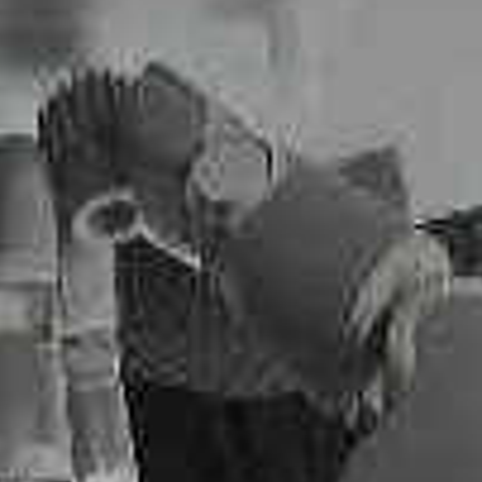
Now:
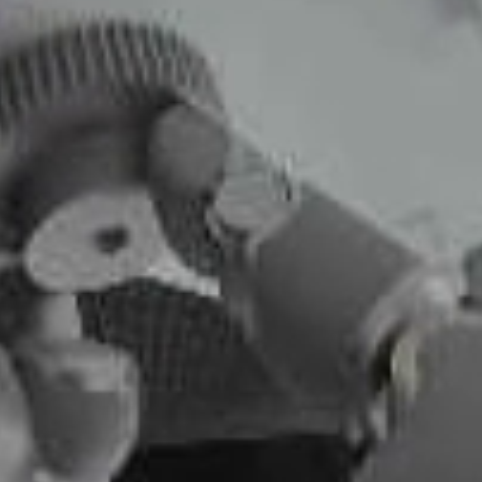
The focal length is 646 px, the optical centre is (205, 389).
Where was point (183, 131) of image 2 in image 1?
moved
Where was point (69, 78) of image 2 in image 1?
moved
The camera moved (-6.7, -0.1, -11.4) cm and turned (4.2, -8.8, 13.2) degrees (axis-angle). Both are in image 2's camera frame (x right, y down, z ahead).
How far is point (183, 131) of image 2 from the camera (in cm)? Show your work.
Same point in image 1: it moved, so can't triangulate
Estimated depth ≈ 10.3 cm
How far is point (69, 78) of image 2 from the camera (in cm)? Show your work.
Same point in image 1: it moved, so can't triangulate
Estimated depth ≈ 10.4 cm
